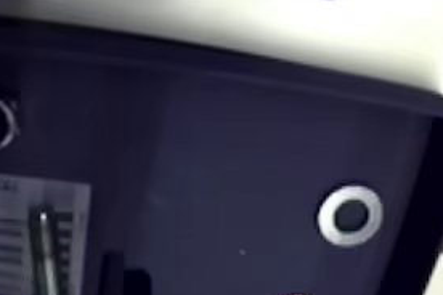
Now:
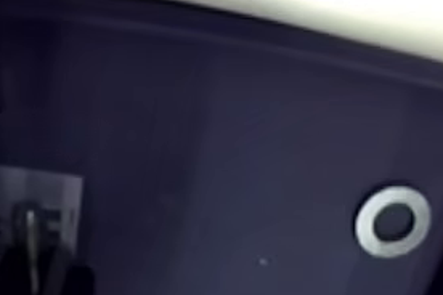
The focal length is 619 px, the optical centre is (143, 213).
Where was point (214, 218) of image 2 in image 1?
[200, 217]
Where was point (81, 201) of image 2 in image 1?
[89, 205]
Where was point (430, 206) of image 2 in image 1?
[382, 201]
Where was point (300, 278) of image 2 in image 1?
[275, 266]
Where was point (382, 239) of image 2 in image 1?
[342, 230]
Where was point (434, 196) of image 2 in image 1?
[385, 193]
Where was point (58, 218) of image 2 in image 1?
[70, 219]
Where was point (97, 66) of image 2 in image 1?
[102, 94]
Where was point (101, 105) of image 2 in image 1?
[106, 125]
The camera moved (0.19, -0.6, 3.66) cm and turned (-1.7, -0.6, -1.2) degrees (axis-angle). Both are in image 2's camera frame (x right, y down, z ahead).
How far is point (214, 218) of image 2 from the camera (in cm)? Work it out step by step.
Match in image 1: (200, 217)
Lens distortion: small
Corrected for the turn = (200, 217) rotated by (1.7, 0.6, 1.2) degrees = (207, 200)
Parallax in y = 200 - 218 = -18 px
Pixels from centre = 200 - 213 = -13 px
Depth = (focal length * move down - pixels from centre * move ahead) / parallax = (619 * (-0.6) - (-13) * 3.66) / (-18) = (-371.4 - (-47.58)) / (-18) = -323.82 / (-18) = 18.0 cm
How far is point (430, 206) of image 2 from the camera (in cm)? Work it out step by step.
Match in image 1: (382, 201)
Lens distortion: too large to triangulate
Estimated depth ~ 16.7 cm
